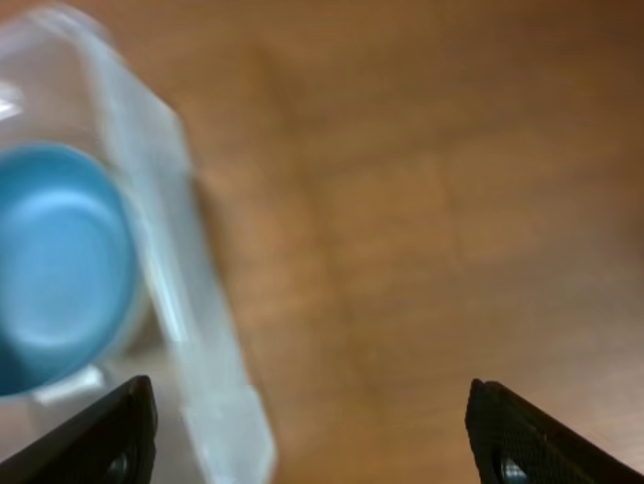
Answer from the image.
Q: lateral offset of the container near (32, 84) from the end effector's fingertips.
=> Left by 8.5 inches
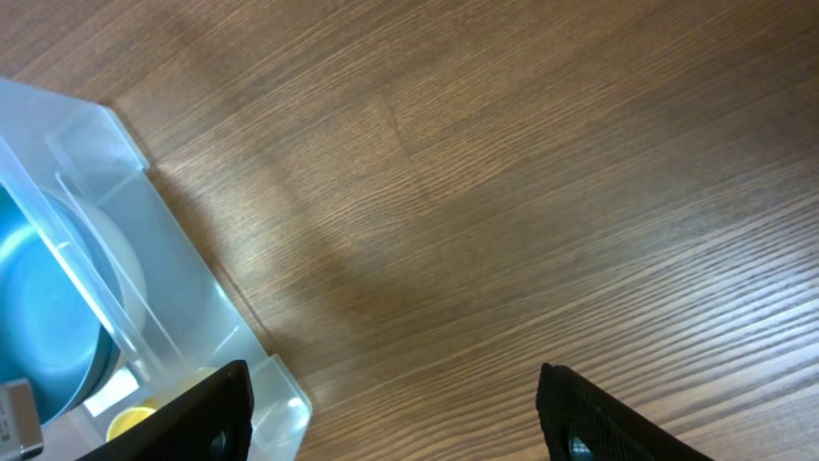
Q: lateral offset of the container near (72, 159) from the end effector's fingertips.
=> Left by 9.3 inches
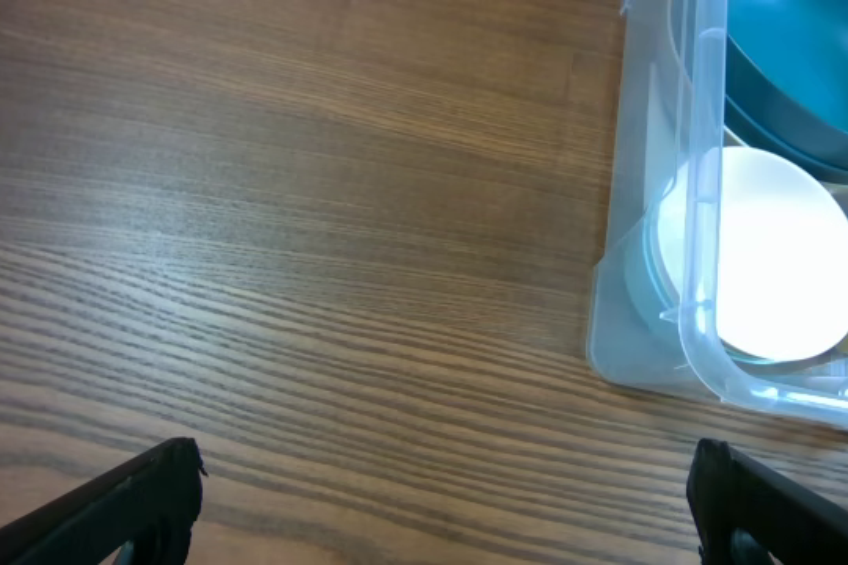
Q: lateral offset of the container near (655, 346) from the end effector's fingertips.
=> Right by 4.2 inches
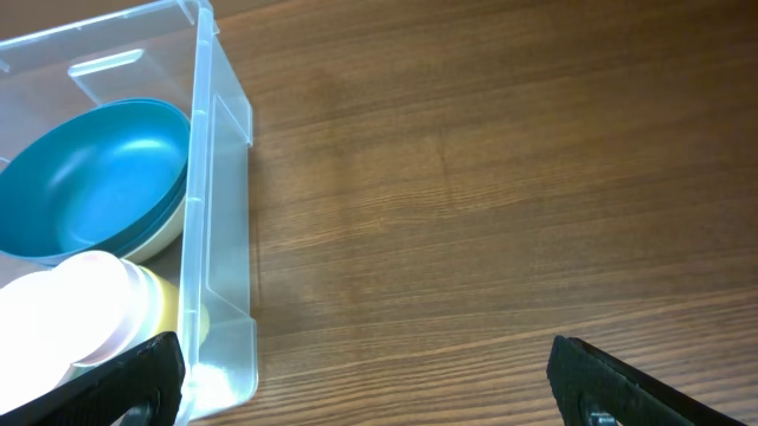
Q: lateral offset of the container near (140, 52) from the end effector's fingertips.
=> Left by 9.9 inches
